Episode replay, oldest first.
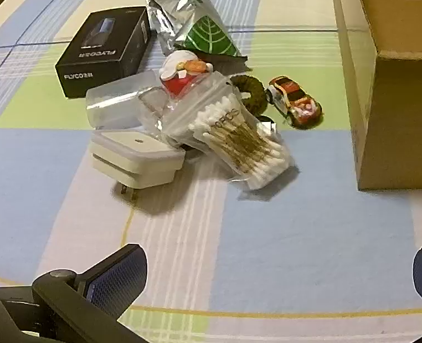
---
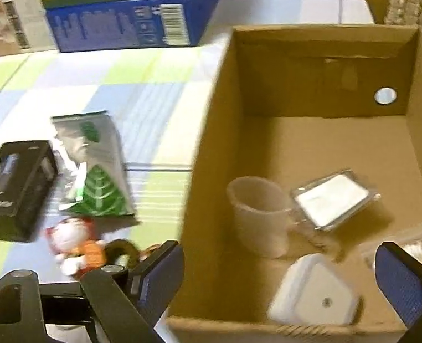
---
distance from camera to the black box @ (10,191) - 44.0 cm
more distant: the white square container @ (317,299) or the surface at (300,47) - the surface at (300,47)
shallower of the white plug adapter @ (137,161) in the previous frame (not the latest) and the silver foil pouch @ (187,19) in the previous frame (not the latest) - the white plug adapter
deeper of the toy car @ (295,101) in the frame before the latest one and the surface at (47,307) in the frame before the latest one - the toy car @ (295,101) in the frame before the latest one
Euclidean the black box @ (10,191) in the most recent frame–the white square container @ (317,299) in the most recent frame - 35.1 cm
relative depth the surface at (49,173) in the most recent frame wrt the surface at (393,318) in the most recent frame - 18.1 cm
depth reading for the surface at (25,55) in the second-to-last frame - 53.6 cm
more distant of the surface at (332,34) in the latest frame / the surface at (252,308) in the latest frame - the surface at (332,34) in the latest frame
